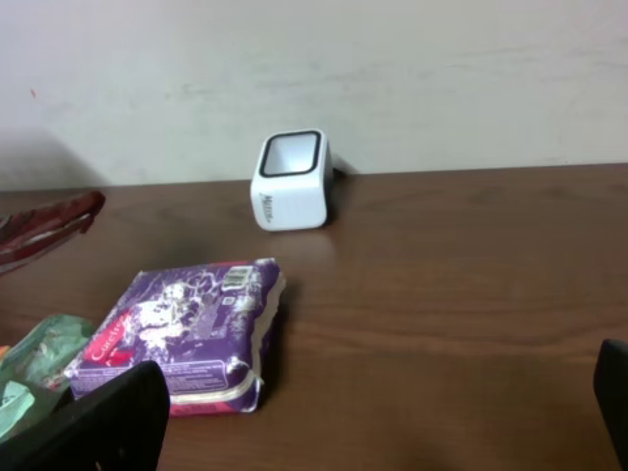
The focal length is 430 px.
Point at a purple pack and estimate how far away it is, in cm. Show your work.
Position in the image: (191, 315)
Edges: (88, 344), (268, 334)
Apparent size = √((268 - 88)² + (344 - 334)²) = 180 px
Actual size ≈ 12.4 cm
Depth = focal length · actual size / apparent size = 430 · 12.4 / 180 = 29.6 cm
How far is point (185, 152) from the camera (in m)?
0.678
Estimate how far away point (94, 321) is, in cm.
41.1
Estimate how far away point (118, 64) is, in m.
0.619
